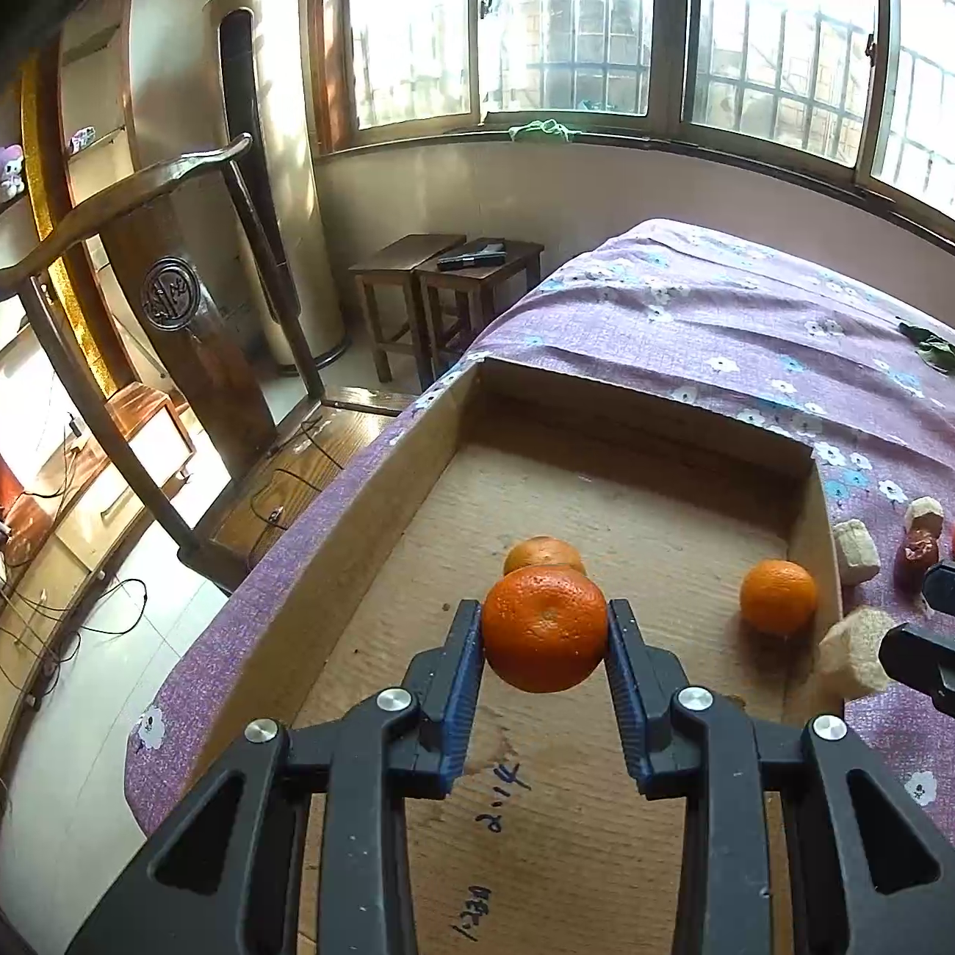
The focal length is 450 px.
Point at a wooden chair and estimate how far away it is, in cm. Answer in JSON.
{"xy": [179, 309], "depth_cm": 42.5}
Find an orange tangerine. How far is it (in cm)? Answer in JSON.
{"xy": [544, 640], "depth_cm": 10.2}
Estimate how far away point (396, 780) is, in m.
0.07
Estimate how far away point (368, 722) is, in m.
0.07
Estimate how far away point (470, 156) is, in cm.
117.9
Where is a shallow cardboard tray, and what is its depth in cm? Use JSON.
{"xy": [429, 456], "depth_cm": 22.7}
